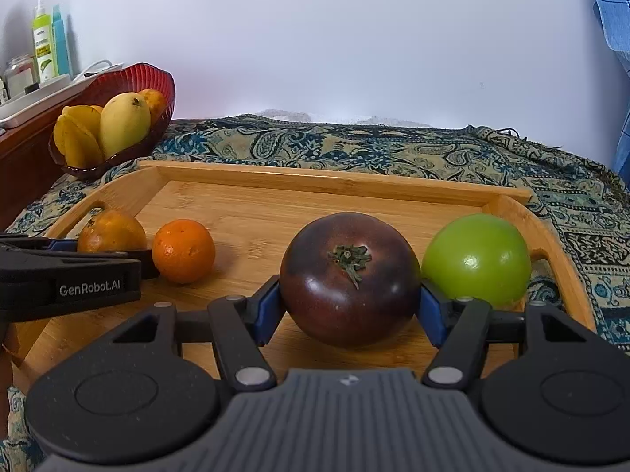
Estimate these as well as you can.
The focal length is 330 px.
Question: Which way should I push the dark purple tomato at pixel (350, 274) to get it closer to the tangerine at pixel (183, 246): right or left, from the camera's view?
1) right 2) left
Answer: 2)

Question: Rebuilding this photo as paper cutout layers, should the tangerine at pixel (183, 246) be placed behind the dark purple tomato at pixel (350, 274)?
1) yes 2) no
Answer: 1)

